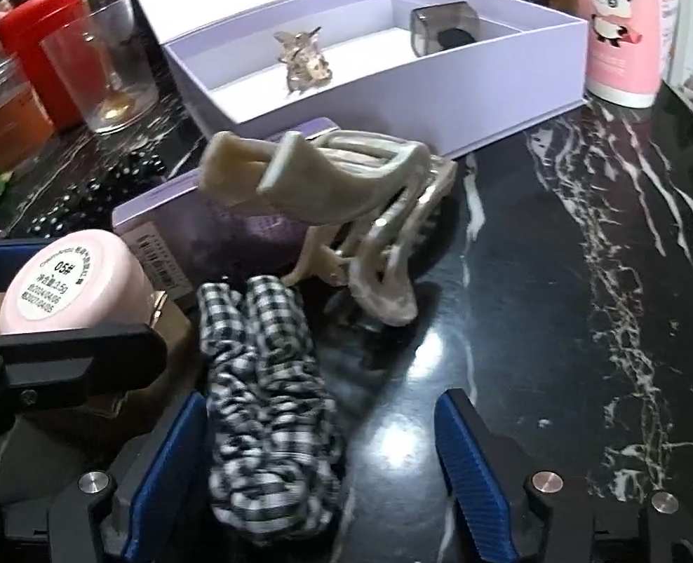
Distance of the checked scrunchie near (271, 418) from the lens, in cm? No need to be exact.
11cm

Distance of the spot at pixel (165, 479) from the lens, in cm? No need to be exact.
8cm

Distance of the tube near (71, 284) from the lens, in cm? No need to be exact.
10cm

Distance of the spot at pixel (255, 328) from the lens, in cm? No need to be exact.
13cm

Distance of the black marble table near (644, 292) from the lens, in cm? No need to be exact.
14cm

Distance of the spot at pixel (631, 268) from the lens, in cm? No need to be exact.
15cm

